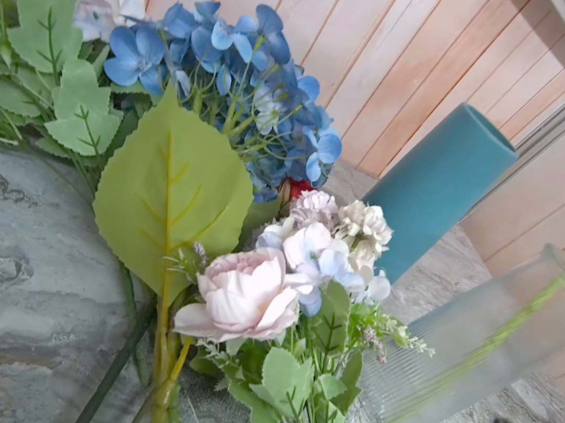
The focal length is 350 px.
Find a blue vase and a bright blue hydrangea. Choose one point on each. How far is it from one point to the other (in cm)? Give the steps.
Blue vase: pixel (439, 180), depth: about 33.5 cm
Bright blue hydrangea: pixel (232, 68), depth: about 27.5 cm
Difference in the image plane: about 19.7 cm
Depth difference = 33.5 - 27.5 = 6.0 cm
Straight-line distance = sqrt(difference in the image plane^2 + depth difference^2) = sqrt(19.7^2 + 6.0^2) = 20.6 cm
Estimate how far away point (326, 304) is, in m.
0.215
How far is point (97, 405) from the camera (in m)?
0.204
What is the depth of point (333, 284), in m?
0.211
